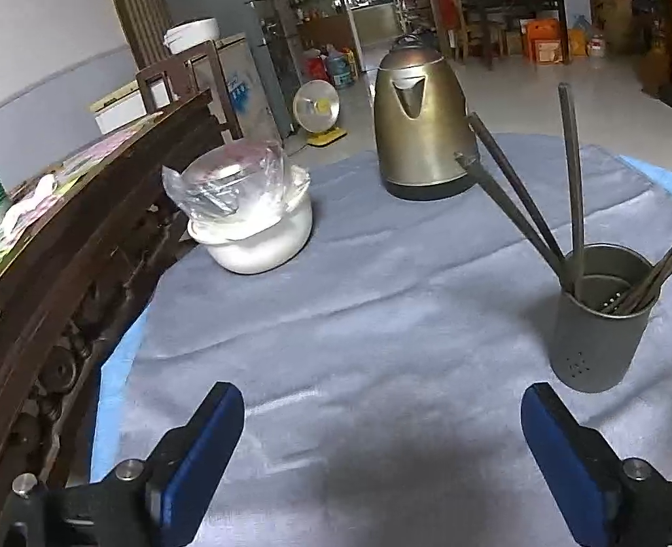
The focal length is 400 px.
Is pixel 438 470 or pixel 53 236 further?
pixel 53 236

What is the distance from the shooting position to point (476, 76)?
3167mm

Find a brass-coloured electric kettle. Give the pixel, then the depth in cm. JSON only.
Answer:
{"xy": [423, 125], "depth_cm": 50.6}

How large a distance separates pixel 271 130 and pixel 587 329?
8.432 ft

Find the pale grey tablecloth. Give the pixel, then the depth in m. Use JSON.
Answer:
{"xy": [381, 302], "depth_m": 0.436}

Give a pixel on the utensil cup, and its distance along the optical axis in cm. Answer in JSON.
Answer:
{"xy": [603, 321], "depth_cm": 22.3}

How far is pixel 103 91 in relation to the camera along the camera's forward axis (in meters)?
1.765

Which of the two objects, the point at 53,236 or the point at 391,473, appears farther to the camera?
the point at 53,236

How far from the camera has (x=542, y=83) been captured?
269.3 centimetres

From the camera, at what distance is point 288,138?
9.487ft

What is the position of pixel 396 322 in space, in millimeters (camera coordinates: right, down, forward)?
(61, 50, 407)

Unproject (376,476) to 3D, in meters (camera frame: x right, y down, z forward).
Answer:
(0.029, 0.159, 0.286)

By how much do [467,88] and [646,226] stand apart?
2.996m

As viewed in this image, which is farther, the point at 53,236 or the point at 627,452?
the point at 53,236

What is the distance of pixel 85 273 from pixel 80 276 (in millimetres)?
10

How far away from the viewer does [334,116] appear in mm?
2542

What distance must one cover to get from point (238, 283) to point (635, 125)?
251.1cm

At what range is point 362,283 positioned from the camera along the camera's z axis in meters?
0.470

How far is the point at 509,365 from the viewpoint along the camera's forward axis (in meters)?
0.326

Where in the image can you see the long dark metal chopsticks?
(574, 184)

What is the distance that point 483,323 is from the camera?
37.1 cm
